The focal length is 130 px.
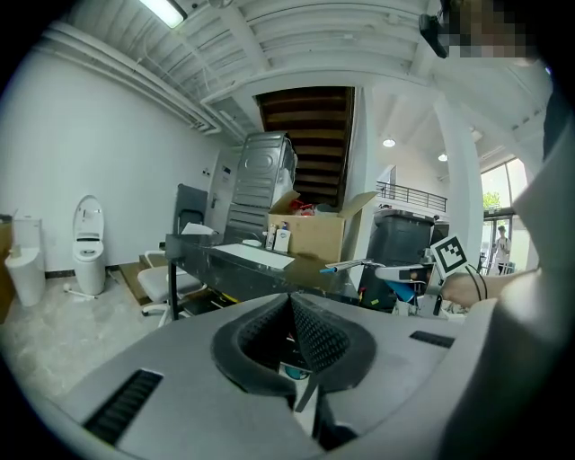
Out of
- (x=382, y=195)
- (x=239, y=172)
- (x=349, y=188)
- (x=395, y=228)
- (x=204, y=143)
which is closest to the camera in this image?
(x=395, y=228)

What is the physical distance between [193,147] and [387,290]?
3631mm

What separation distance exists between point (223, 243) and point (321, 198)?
247.6 cm

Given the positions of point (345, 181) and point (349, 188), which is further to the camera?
point (345, 181)

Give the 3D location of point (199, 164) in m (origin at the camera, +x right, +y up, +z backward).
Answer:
(-1.809, 1.305, -2.306)

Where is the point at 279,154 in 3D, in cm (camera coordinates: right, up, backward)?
(-8.9, 77.8, -129.5)

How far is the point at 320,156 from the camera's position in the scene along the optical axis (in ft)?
7.06

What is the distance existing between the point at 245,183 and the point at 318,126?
4.895 ft

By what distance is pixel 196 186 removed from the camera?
2.36m

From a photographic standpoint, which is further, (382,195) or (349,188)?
(382,195)

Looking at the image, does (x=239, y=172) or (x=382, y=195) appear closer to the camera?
(x=239, y=172)

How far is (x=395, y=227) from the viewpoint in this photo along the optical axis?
1.03 m

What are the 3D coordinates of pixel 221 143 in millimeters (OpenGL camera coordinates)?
(-1582, 2034, -2703)

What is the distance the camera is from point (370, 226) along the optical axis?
39.64 inches

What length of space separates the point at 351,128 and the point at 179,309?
3.14 meters

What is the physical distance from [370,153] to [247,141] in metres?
1.32

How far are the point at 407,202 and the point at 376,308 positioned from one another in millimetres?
6010

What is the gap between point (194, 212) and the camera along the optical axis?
227.8cm

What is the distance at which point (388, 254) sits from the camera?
1.05 m

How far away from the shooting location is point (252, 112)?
1.77 metres

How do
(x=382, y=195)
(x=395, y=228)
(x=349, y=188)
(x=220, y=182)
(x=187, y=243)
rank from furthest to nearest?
(x=382, y=195) → (x=220, y=182) → (x=349, y=188) → (x=395, y=228) → (x=187, y=243)

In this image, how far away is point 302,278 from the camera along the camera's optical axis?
48.8 centimetres

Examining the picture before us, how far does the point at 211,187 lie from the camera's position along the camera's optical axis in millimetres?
2752
